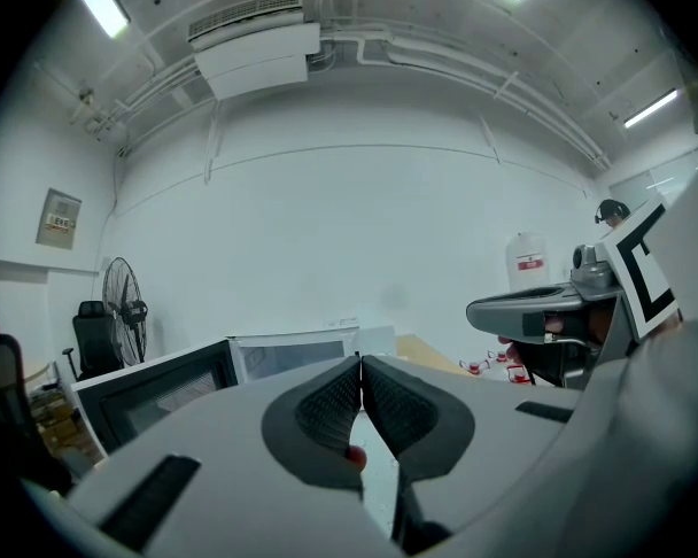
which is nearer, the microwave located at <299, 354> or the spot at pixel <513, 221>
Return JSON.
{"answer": "microwave located at <299, 354>"}

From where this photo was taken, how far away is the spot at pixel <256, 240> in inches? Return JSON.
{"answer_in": 41.1}

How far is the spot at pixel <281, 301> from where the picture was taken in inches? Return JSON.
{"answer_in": 40.6}

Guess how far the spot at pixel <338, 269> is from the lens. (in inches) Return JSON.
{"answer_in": 41.3}

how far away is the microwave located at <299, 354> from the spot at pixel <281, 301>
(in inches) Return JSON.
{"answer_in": 18.0}

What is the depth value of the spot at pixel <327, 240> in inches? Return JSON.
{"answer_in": 41.6}

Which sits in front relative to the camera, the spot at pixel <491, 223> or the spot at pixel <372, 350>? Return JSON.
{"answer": "spot at pixel <372, 350>"}

